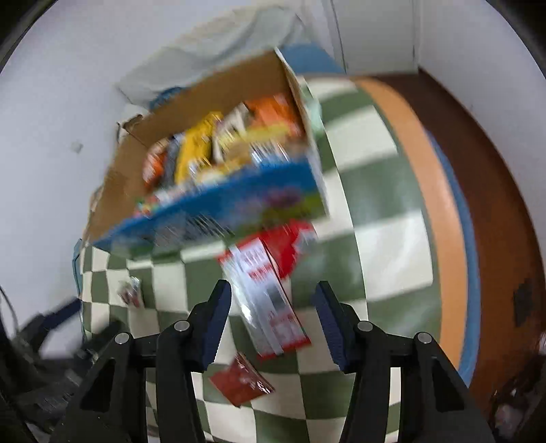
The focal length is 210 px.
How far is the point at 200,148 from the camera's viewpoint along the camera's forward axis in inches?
11.64

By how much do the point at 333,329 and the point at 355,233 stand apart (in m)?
0.142

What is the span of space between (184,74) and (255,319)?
1.729 m

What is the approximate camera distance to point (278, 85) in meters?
0.293

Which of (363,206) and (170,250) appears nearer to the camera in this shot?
(363,206)

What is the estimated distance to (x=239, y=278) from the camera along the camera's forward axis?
0.240 m

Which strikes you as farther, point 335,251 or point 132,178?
point 132,178

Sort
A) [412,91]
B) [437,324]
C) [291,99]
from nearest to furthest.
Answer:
[437,324], [291,99], [412,91]

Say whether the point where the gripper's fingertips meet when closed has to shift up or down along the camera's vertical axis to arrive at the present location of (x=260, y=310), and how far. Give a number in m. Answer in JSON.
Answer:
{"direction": "down", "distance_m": 0.051}

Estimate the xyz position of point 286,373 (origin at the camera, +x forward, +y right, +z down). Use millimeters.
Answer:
(198, 18, 161)

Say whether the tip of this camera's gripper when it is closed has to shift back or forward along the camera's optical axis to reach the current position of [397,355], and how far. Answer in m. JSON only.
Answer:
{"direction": "back", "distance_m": 0.069}

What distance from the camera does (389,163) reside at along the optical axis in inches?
7.75

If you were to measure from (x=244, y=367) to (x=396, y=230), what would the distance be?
235 millimetres

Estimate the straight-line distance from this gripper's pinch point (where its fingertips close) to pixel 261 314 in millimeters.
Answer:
107

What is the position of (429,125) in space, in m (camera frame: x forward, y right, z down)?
(1.083, 1.193, -0.796)

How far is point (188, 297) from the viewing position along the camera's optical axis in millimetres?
270

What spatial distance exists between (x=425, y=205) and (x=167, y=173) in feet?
1.184

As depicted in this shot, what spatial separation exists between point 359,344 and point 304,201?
0.450 feet

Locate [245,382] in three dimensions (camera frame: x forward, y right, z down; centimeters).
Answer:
(21.3, -3.2, 19.0)

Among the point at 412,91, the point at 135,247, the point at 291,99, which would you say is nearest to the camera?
the point at 135,247

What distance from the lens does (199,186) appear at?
9.79 inches

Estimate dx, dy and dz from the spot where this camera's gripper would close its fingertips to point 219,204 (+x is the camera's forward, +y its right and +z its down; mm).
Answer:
(49, -45, -60)

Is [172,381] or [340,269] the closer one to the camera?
[172,381]

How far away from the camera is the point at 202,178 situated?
0.249m

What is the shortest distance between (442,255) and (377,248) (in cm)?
7.4

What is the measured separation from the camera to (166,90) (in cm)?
124.7

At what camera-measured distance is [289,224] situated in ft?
0.755
